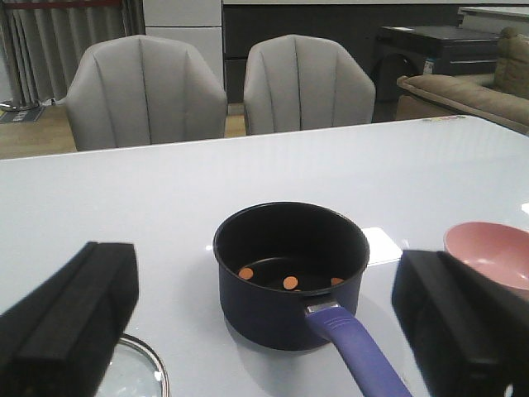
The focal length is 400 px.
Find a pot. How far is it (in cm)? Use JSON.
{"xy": [293, 260], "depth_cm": 54.1}
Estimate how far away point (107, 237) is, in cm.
59.7
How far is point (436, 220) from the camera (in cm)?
65.7
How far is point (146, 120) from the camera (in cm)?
138.4
